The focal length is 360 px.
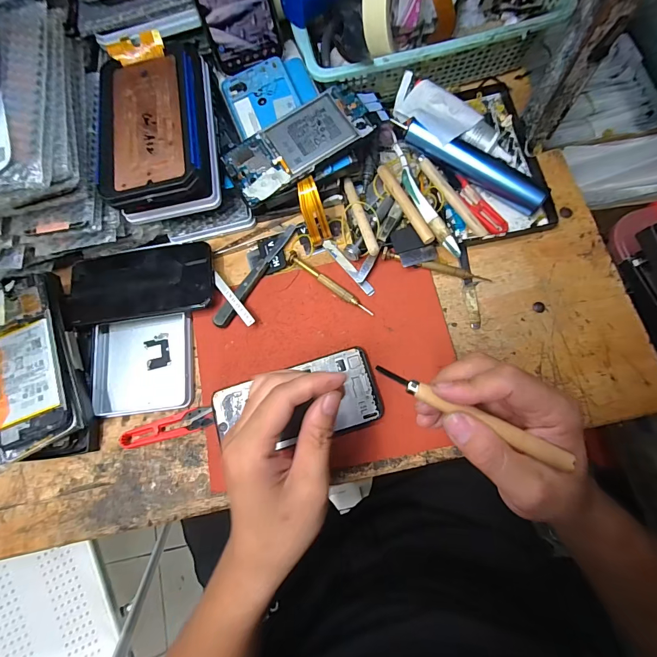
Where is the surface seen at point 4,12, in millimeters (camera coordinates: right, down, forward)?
(-278, -272, 306)

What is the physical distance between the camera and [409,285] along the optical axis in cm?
36.6

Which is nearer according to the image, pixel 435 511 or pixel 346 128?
pixel 346 128

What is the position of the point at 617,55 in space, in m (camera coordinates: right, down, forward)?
(0.401, -0.378, 0.494)

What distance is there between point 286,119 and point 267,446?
12.64 inches

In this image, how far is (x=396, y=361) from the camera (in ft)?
1.143

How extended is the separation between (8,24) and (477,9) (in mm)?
452

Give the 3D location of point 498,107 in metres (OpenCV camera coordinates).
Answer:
(0.189, -0.246, 0.396)

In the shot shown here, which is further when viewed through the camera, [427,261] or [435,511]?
[435,511]

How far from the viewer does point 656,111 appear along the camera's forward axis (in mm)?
481

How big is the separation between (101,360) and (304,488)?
11.26 inches

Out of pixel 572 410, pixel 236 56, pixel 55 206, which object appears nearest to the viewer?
pixel 572 410

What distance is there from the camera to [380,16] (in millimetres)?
321

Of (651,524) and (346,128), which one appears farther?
(651,524)

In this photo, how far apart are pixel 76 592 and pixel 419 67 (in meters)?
0.900

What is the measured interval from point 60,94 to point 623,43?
68.9cm

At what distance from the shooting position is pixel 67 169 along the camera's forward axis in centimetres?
30.1

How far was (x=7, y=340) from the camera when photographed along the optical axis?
350 mm

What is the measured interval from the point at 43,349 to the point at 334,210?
326 millimetres

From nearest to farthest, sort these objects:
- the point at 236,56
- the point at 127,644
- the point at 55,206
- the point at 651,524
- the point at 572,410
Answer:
the point at 572,410, the point at 55,206, the point at 236,56, the point at 651,524, the point at 127,644

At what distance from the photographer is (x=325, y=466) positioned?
0.764 feet

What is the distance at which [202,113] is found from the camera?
0.365 meters

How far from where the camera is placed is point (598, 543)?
0.801 ft
